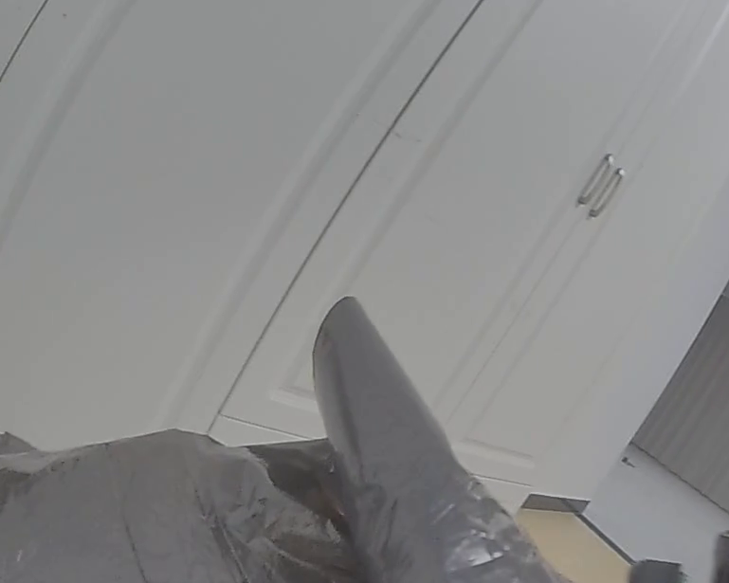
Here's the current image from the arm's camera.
The point at (453, 52) or the point at (655, 209), farther from camera? Answer in a sentence. The point at (655, 209) is deeper.
How far is the point at (576, 480) from me, looking through this camera? Answer in a sentence. Its depth is about 231.8 cm.
What is the depth value of the point at (199, 229)? Answer in a sentence. The camera is 56.3 cm from the point at (199, 229).
depth of the point at (547, 353)
Answer in a sentence. The point at (547, 353) sits about 91.5 cm away.
How far is the point at (547, 353) located from the point at (272, 405)? Tell me briefly. ~54.0 cm
